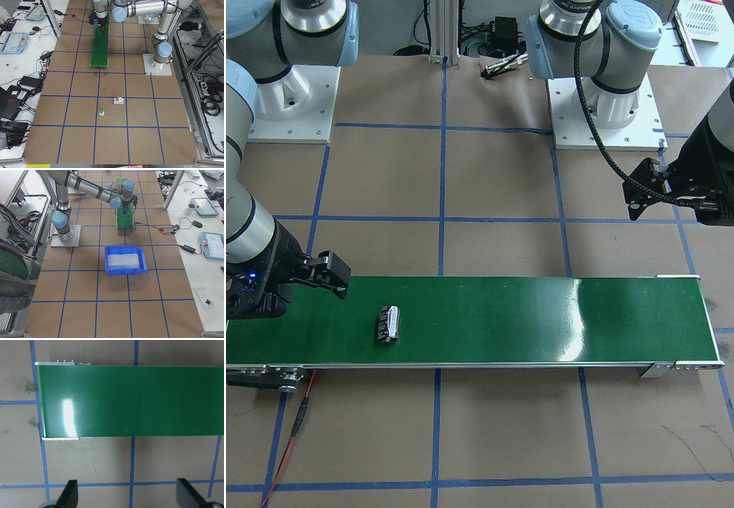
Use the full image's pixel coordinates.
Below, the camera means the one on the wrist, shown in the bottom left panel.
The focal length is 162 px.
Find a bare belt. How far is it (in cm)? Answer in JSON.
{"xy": [133, 399], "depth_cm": 34.4}
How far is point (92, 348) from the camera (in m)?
0.379
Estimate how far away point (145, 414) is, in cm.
35.2
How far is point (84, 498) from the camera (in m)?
0.471
